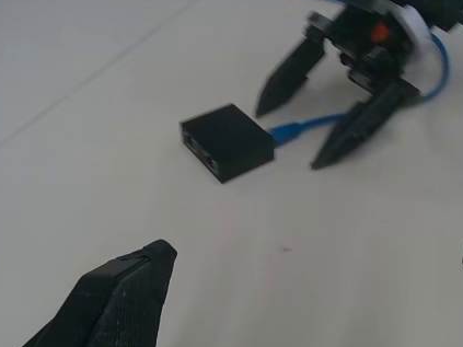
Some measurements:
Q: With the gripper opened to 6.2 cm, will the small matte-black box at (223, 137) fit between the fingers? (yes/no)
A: Yes
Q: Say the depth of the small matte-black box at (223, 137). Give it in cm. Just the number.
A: 28.2
